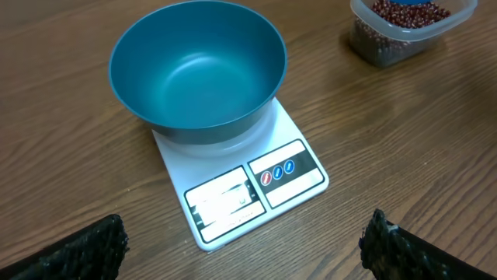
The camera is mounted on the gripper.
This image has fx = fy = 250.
- The scale near (x=244, y=178) — how far ahead of the fingertips along the approach axis in cm? No need to be exact.
- about 15 centimetres
- Is the blue MODE button near (x=289, y=168) on the gripper's right or left side?
- right
- Is the gripper going to be short of the blue MODE button near (x=289, y=168) even after moving 10 centimetres in the direction it points?
- yes
